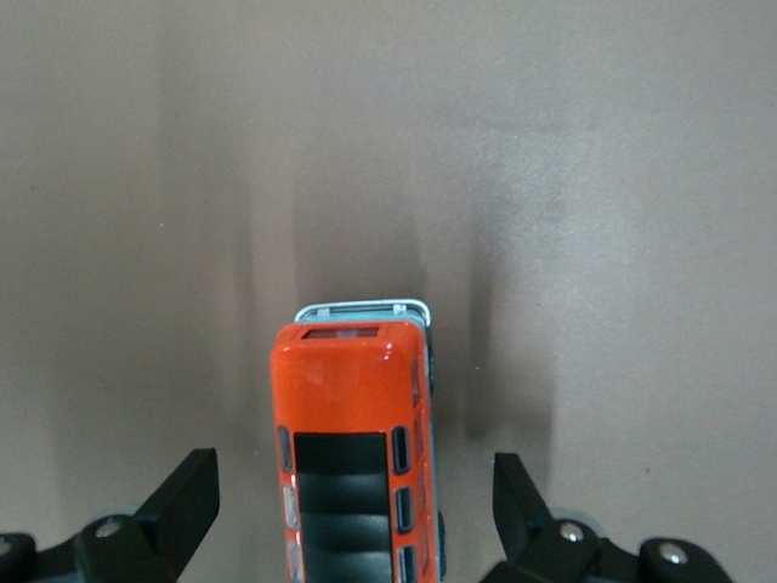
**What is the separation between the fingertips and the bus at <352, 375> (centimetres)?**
6 centimetres

